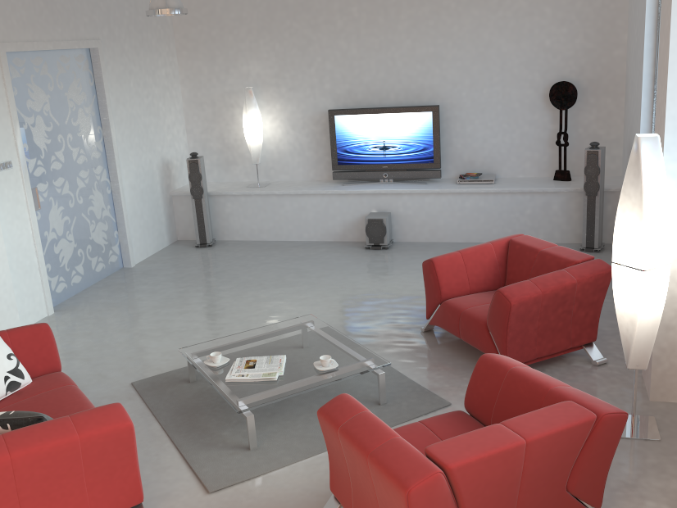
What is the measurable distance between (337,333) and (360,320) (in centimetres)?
103

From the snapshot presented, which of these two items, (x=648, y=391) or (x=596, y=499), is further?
(x=648, y=391)

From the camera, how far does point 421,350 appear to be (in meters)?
5.71

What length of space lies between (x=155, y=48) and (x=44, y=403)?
5.70 metres

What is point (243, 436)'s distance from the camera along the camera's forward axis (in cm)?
462

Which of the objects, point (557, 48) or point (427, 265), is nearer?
point (427, 265)

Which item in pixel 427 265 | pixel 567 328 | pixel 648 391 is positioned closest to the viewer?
pixel 648 391

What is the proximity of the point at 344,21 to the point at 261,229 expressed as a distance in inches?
108

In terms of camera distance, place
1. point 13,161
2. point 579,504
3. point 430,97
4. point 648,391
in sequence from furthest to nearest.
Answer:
point 430,97, point 13,161, point 648,391, point 579,504

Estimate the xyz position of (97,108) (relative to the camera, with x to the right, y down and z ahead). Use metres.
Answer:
(-2.63, -1.59, 7.96)

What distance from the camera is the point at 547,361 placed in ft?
17.6

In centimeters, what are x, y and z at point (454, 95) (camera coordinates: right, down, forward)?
(139, -190, 867)

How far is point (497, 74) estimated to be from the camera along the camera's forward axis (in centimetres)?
847

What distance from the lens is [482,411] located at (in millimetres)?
3857

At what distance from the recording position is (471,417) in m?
3.92

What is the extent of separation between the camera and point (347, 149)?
896cm

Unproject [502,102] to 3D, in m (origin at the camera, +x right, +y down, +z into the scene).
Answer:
(1.94, -1.79, 8.55)

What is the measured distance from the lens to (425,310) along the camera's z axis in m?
6.54

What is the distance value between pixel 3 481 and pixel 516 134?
6.87m

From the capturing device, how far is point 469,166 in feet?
29.1

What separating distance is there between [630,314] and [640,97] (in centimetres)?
347

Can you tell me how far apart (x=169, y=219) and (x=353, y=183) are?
2.42 meters

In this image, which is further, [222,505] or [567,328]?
[567,328]
